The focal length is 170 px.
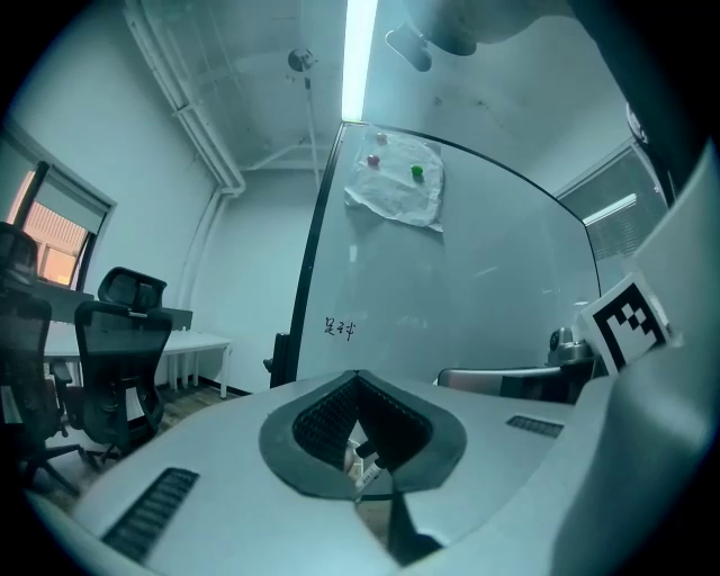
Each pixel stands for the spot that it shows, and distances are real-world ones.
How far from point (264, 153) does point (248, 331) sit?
100.97 inches

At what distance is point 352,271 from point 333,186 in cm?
18.4

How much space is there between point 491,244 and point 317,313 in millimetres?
380

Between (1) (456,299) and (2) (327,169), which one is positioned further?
(2) (327,169)

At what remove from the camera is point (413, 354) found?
0.847 ft

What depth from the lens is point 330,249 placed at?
0.28 meters

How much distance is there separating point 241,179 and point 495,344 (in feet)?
9.85

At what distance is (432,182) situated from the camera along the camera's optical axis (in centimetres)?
32.3

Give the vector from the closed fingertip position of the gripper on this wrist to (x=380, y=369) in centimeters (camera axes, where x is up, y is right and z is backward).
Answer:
(-7.7, 3.0, -14.1)

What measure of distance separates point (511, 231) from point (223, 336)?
263.8cm

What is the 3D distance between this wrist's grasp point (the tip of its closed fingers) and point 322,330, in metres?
0.16

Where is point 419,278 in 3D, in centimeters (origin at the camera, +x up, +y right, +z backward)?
(1.5, 10.7, -28.2)

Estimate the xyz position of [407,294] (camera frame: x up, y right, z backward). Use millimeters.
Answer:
(-11, 85, -276)

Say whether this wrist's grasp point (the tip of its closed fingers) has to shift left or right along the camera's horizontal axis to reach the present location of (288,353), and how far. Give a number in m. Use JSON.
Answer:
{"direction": "left", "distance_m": 0.114}

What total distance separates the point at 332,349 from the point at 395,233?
0.740 ft

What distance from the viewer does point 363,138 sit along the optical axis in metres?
0.34

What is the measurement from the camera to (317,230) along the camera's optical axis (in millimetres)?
289

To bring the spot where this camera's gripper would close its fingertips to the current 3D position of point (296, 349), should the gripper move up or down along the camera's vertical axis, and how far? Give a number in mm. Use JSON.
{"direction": "down", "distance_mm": 43}

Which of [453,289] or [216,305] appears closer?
[453,289]

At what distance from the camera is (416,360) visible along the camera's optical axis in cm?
25.7

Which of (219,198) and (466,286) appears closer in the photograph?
(466,286)

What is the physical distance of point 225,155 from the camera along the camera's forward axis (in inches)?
57.27

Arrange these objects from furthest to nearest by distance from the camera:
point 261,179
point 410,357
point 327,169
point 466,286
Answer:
point 261,179
point 327,169
point 466,286
point 410,357

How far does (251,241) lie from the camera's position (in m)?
2.00

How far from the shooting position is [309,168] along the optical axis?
2193 millimetres

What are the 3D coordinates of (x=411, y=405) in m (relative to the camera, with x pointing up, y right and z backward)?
(-0.049, 0.023, -0.060)

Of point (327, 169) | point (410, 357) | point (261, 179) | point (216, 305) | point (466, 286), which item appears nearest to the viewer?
point (410, 357)
